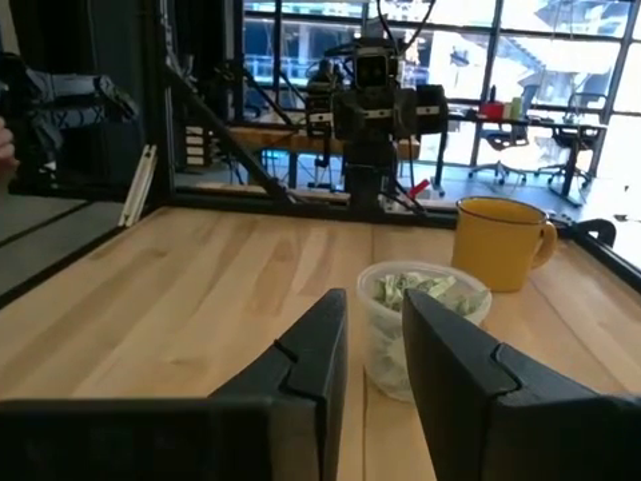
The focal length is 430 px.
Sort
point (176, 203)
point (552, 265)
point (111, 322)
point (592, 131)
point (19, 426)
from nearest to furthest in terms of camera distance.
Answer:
point (19, 426) < point (111, 322) < point (552, 265) < point (176, 203) < point (592, 131)

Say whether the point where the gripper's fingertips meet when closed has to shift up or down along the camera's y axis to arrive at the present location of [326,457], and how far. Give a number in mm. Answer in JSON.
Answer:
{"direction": "down", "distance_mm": 17}

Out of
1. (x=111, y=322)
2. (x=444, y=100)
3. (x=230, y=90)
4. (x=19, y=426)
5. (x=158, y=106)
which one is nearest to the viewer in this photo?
(x=19, y=426)

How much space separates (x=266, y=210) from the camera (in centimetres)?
77.3

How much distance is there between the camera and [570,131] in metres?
4.072

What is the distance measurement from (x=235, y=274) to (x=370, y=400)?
261mm

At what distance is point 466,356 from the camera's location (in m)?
0.070

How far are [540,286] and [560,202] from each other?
12.542 feet

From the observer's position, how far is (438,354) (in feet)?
0.257

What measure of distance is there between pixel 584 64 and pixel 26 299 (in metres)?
4.791

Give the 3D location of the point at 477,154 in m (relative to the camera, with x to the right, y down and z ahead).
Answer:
(1.558, -0.853, 4.231)

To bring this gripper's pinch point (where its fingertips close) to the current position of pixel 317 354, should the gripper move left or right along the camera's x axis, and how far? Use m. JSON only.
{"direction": "left", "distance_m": 0.017}

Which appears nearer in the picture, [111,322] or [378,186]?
[111,322]

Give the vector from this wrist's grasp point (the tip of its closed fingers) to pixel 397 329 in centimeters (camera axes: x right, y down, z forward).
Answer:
(3.9, 4.6, 20.1)

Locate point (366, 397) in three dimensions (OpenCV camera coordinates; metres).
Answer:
(0.037, 0.125, 0.346)

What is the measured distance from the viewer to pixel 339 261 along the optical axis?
59.5 cm

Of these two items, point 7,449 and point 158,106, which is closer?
point 7,449

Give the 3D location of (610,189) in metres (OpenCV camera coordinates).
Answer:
(2.930, -0.517, 4.208)

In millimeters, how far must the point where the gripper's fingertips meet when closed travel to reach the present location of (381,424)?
244

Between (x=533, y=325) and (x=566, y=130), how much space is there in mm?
4369

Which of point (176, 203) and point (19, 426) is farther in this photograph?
point (176, 203)

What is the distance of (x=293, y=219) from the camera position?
754mm

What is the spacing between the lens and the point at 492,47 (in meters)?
4.045

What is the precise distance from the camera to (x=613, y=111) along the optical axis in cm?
399.9

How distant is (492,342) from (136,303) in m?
0.450

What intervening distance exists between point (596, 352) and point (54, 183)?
2.807 feet

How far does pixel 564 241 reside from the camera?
2.358 ft
